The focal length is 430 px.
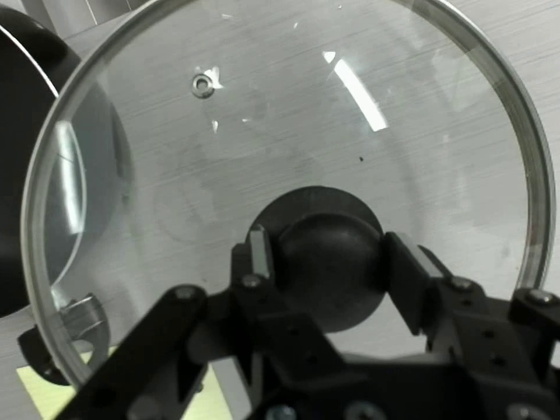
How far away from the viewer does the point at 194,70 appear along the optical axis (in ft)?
0.65

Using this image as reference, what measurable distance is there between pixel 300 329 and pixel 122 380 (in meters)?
0.04

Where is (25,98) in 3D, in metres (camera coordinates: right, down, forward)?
(-0.226, -0.099, 0.365)

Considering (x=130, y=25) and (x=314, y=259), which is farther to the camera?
(x=130, y=25)

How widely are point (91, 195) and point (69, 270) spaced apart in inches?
1.54

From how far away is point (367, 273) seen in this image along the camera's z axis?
0.507 ft

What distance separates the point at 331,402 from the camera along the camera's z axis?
0.08 meters

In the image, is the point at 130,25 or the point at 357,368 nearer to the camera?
the point at 357,368

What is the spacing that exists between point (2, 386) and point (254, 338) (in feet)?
1.73

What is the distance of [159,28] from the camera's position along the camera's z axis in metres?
0.19

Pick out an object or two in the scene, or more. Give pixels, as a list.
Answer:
- lid (282,152)

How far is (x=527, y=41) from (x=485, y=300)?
30.9cm

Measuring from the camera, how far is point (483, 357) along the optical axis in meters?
0.09

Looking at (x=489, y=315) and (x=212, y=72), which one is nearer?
(x=489, y=315)

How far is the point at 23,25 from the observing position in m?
0.27

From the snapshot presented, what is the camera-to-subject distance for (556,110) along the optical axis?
371mm

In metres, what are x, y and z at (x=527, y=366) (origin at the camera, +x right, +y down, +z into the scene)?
(0.050, 0.032, 0.092)

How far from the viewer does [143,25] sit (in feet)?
0.62
